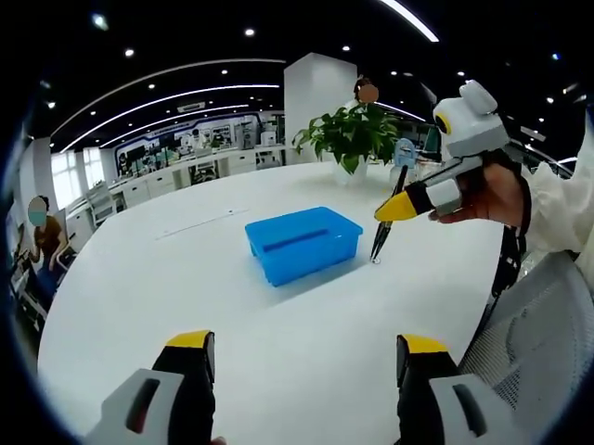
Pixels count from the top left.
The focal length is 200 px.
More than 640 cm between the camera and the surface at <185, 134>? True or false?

false

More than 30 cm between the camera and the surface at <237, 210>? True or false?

true

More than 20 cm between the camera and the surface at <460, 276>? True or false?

true

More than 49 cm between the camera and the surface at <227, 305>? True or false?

false

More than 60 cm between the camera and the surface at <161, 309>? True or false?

false

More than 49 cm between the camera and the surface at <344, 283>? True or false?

false

